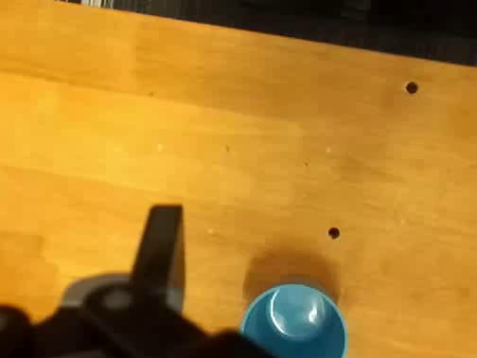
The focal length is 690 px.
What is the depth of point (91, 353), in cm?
10.9
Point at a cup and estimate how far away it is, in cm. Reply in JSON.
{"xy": [302, 327], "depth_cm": 56.2}
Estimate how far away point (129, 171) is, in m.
0.582
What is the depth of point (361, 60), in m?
0.553
